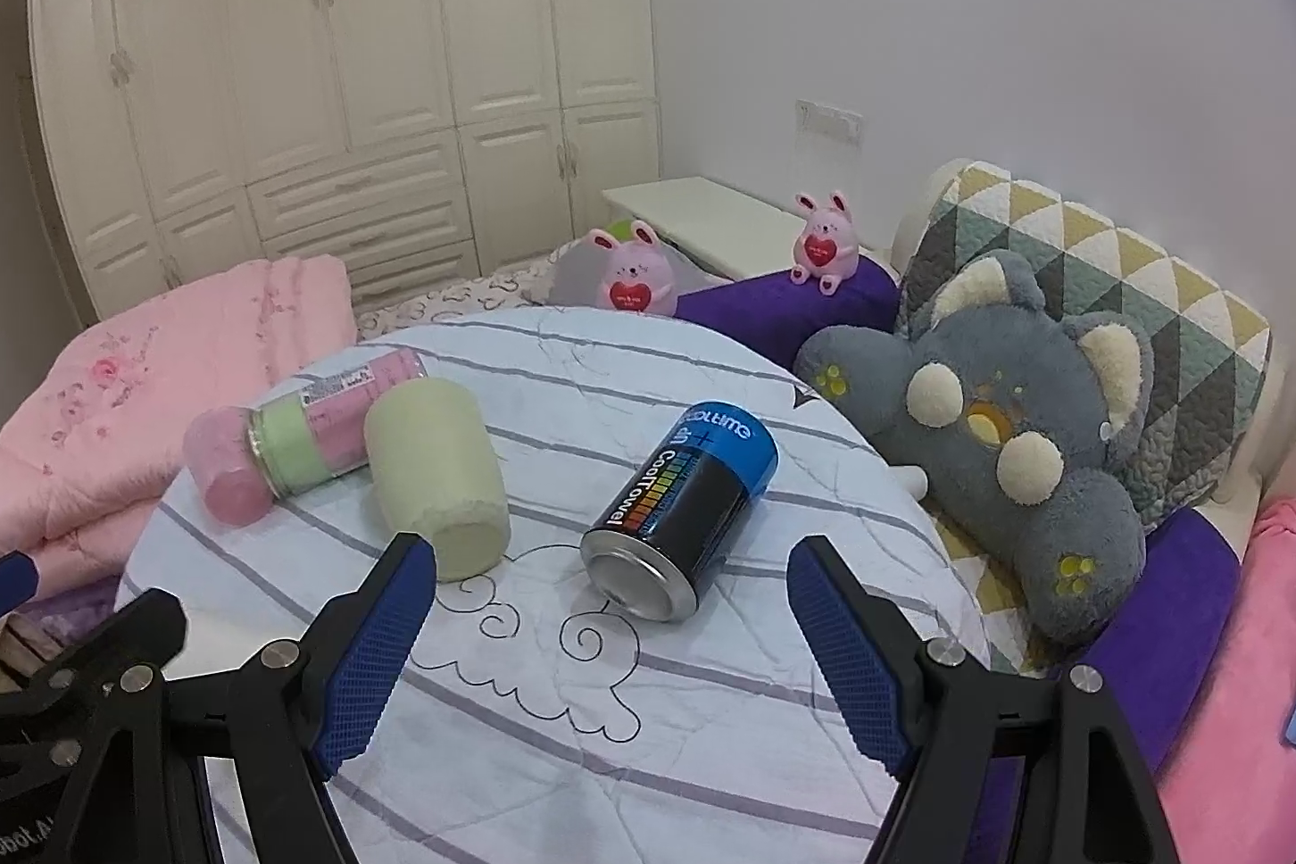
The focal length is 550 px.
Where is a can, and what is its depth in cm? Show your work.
Position in the image: (679, 510)
Endpoints: (637, 471), (725, 543)
Apparent span = sqrt((725 - 637)**2 + (543 - 471)**2) = 114 px
True span ~ 5.6 cm
Depth = focal length * true span / apparent span = 550 * 5.6 / 114 = 27.0 cm
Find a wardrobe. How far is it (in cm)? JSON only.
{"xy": [334, 57], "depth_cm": 141.7}
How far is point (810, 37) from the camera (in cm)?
112.7
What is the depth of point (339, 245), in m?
1.773
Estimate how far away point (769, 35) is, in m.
1.259
